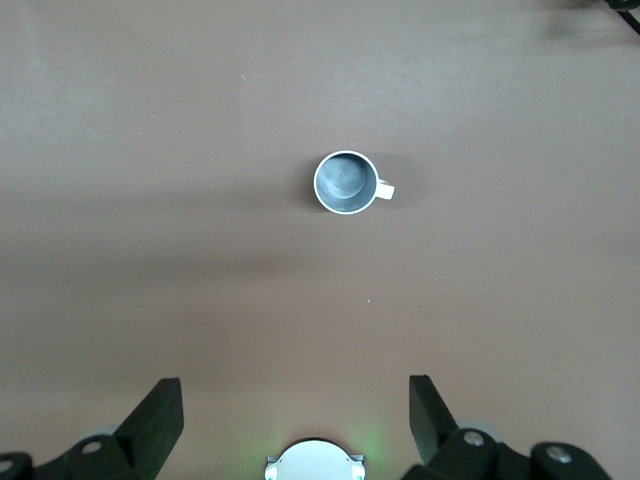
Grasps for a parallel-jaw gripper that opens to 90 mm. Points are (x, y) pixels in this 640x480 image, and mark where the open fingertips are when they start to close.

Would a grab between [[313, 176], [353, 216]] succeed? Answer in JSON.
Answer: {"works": true}

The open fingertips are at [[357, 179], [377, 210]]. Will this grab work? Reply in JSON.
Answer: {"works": true}

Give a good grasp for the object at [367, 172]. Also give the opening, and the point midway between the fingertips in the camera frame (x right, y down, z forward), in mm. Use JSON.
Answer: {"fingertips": [[359, 147], [370, 211]], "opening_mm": 88, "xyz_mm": [59, -83, 529]}

